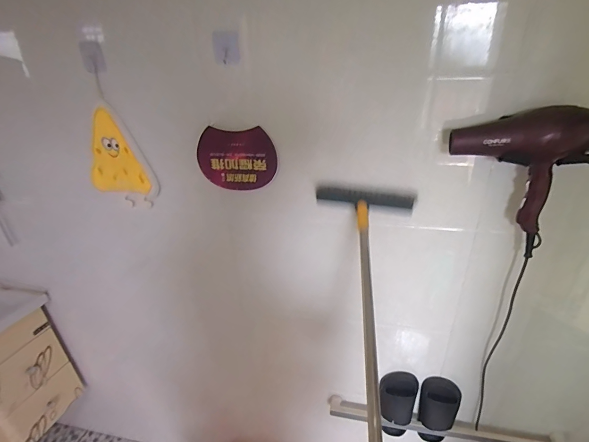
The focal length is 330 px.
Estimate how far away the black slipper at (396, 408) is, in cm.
102.5
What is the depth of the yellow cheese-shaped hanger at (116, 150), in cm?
83.7
